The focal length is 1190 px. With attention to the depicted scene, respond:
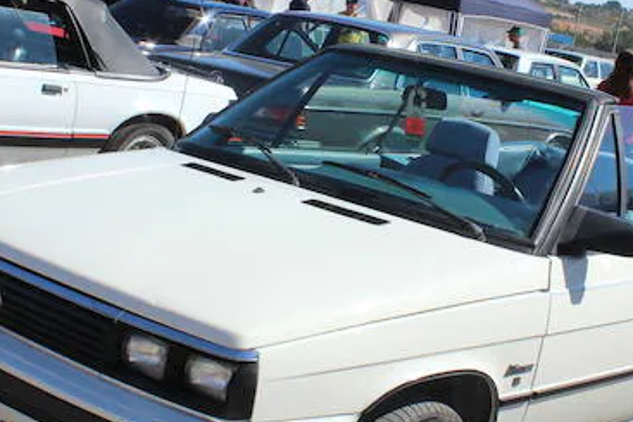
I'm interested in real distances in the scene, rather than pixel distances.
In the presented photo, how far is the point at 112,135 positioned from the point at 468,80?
12.8 ft

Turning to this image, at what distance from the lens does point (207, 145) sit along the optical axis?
455cm

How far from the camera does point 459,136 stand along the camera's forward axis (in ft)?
13.8

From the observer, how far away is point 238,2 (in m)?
17.7

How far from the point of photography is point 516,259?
12.3 ft

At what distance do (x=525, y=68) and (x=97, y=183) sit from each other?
10.0 meters

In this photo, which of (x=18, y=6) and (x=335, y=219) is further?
(x=18, y=6)

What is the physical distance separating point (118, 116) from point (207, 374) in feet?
16.6

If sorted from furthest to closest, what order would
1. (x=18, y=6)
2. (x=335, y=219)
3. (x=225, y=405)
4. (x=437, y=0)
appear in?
(x=437, y=0) → (x=18, y=6) → (x=335, y=219) → (x=225, y=405)

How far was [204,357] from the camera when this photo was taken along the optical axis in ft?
9.81

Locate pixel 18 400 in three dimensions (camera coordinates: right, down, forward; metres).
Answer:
(-0.79, 0.50, 3.22)

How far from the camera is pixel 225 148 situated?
4493 millimetres

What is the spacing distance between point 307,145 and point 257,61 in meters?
6.79

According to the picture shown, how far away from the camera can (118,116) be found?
25.8 ft

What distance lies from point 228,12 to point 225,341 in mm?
10051

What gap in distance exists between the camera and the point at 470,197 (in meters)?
4.02

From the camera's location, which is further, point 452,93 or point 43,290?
point 452,93

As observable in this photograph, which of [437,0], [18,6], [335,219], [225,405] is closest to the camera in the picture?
[225,405]

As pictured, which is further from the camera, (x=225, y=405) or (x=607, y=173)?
(x=607, y=173)

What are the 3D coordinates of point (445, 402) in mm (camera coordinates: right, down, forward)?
(392, 578, 3621)

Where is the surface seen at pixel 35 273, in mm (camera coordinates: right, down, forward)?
(-773, 170, 3323)

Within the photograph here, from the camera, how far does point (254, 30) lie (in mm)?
11666

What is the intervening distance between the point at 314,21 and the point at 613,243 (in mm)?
7645
